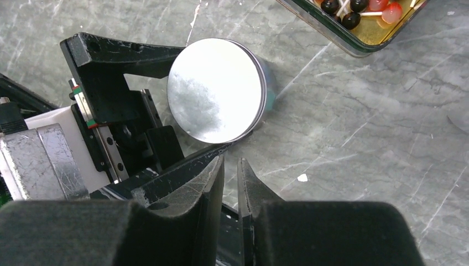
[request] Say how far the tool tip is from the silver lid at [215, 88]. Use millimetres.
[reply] ~65 millimeters
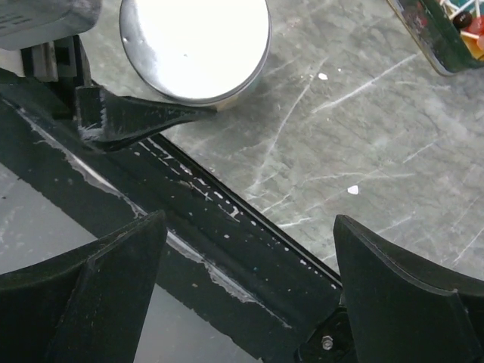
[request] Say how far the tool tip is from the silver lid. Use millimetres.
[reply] ~101 millimeters
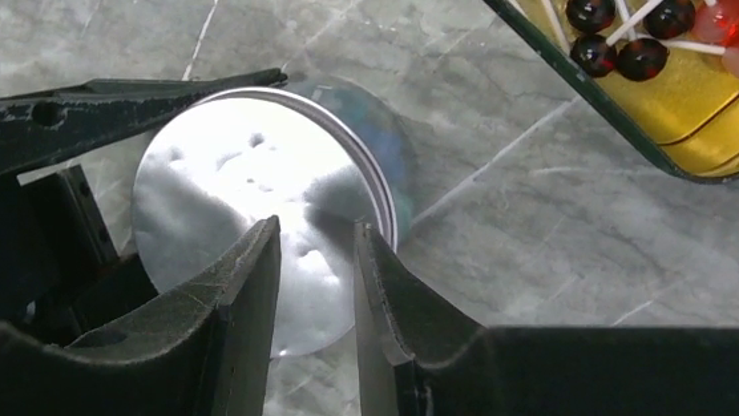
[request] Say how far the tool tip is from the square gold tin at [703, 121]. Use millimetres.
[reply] ~134 millimeters
